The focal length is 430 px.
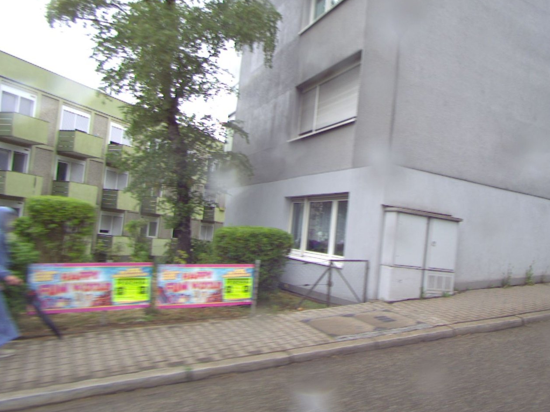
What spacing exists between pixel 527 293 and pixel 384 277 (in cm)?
319

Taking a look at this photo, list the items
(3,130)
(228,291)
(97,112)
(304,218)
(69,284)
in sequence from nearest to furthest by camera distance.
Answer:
(69,284) → (228,291) → (304,218) → (3,130) → (97,112)

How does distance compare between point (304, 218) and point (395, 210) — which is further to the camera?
point (304, 218)

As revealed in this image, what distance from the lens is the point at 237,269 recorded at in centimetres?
650

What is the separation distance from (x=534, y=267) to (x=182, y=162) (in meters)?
9.04

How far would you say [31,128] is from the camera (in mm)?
22651

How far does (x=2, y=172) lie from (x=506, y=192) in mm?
22119

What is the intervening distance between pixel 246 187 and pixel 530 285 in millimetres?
8283

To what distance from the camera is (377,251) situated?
24.4 ft

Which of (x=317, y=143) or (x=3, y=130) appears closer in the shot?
(x=317, y=143)

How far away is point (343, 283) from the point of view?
26.9 feet

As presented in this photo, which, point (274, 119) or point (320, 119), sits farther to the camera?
point (274, 119)

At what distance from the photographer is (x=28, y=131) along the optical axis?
73.7 feet

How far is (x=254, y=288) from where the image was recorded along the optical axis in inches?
285

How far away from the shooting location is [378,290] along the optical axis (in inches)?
287

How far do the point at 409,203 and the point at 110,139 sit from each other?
24542 millimetres

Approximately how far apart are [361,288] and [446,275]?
163cm

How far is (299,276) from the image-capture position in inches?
388

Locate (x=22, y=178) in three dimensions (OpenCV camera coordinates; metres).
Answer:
(-12.36, -1.26, 22.34)

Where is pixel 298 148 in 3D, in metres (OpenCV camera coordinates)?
(0.59, -1.35, 10.57)

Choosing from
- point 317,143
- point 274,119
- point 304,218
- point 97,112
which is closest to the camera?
point 317,143

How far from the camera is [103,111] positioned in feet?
91.4

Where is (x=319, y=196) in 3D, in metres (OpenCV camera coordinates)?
(1.02, -0.21, 9.76)
